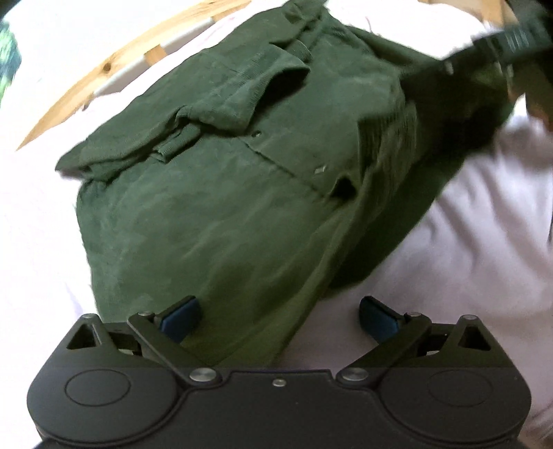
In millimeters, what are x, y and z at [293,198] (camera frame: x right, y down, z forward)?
(10, -31, 197)

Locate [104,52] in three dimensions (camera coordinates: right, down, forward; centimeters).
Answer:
(-40.6, -43.0, 38.3)

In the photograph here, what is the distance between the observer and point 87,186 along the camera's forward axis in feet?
0.927

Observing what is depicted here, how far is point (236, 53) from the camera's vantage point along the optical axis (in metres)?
0.297

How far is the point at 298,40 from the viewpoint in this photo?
1.095 ft

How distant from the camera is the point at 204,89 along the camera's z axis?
0.945 feet

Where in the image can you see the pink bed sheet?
(467, 242)

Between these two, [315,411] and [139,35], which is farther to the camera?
[139,35]

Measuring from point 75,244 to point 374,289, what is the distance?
303 mm

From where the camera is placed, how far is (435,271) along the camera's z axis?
135 mm

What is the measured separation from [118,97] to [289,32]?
348mm

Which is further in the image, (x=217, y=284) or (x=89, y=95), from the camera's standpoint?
(x=89, y=95)

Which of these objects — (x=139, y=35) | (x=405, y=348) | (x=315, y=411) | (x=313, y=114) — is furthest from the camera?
(x=139, y=35)

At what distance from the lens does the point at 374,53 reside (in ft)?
0.981

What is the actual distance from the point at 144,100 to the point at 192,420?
0.434 m

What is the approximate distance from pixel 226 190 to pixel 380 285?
15.2 centimetres

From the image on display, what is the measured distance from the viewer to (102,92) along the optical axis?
0.399 m

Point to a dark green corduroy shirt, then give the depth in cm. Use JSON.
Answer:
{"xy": [221, 207], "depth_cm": 21.1}

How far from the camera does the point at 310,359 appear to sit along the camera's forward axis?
129mm
